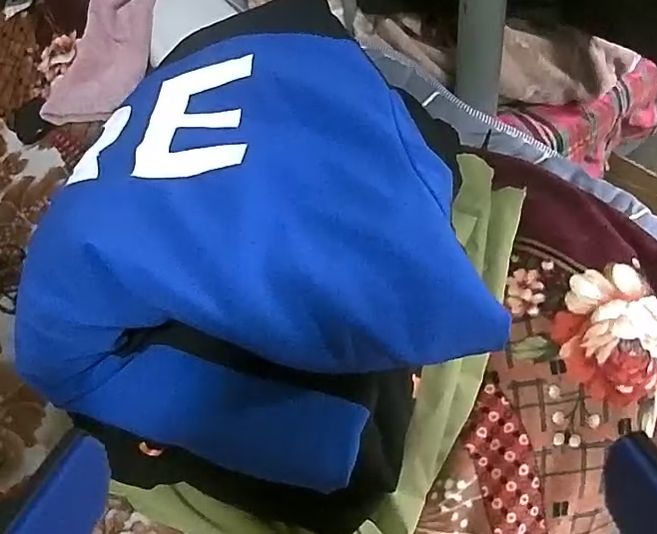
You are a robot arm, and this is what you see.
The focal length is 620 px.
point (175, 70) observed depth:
43.6 centimetres
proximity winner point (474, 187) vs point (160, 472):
Point (160, 472)
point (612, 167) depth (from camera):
106.6 centimetres
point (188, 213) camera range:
32.8 centimetres
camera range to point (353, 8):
76.9 centimetres
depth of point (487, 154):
58.8 centimetres
